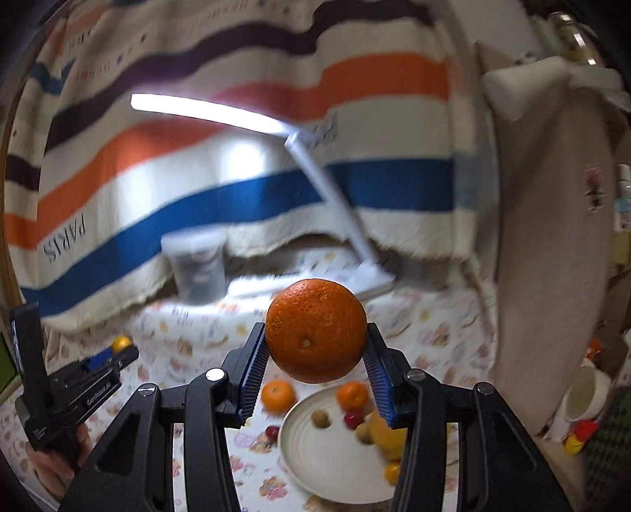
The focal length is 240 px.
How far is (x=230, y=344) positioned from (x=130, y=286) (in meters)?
0.179

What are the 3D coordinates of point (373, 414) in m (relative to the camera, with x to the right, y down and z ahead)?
(0.063, 0.162, 0.222)

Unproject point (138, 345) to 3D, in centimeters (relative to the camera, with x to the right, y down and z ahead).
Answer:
(-31.2, 14.0, 32.6)

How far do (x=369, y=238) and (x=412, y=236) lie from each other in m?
0.075

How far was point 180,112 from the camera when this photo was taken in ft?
0.628

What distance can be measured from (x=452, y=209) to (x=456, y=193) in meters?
0.021

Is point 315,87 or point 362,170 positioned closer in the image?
point 362,170

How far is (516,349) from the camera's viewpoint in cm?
25.0

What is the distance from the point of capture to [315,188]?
0.379 meters

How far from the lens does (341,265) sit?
0.423m

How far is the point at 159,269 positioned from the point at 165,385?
0.203m

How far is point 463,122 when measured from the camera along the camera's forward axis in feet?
0.656

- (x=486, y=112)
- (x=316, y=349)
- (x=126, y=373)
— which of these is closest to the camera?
(x=316, y=349)

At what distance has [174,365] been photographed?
1.087 ft

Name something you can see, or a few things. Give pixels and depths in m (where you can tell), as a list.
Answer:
- small red-yellow toy (580, 432)
- white plate (316, 457): 0.220 m
- mandarin (352, 394): 0.286 m
- white mug (587, 398)
- yellow mango (388, 435): 0.187 m

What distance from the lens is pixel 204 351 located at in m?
0.324

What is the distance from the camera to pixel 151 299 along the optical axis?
12.70 inches

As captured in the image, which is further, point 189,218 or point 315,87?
point 189,218
